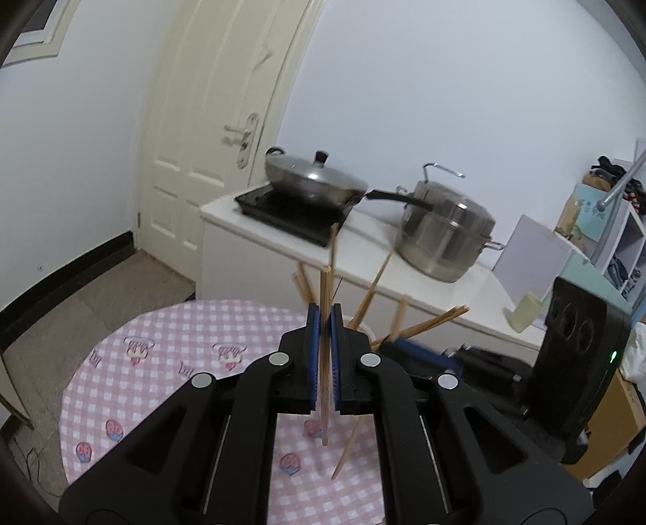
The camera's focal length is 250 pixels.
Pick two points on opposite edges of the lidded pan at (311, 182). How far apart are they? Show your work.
True size ≈ 29.1 cm
Edge pixels: (264, 158), (364, 196)
Size in pixels = √((364 - 264)² + (196 - 158)²) = 107 px
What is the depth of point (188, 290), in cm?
131.1
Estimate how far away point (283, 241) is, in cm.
57.5
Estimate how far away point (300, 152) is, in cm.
94.7
